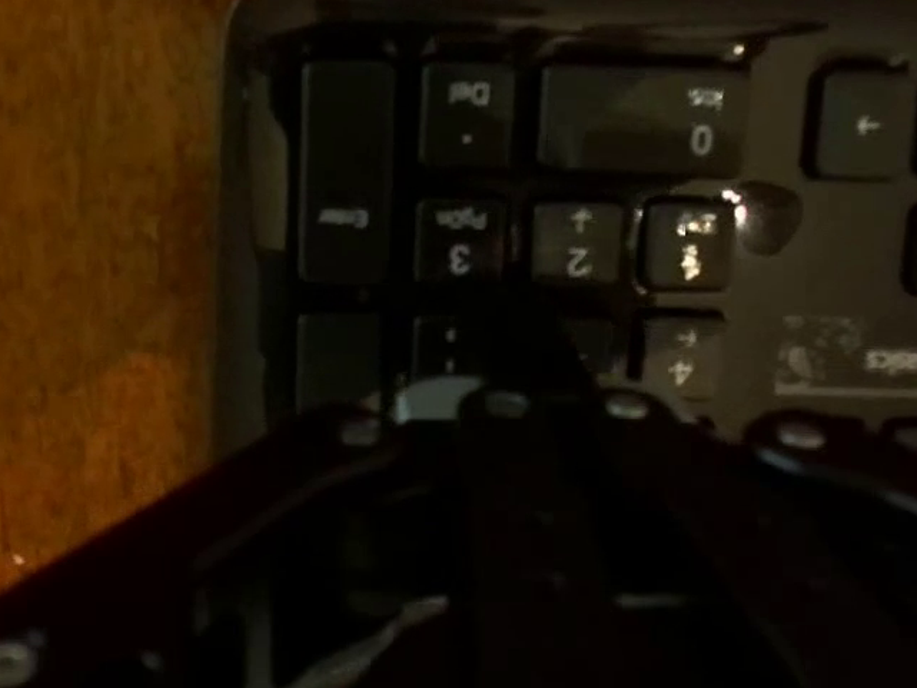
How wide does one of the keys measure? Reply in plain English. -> That'd be about 1.5 cm.
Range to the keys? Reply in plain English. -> Maybe 16.9 cm.
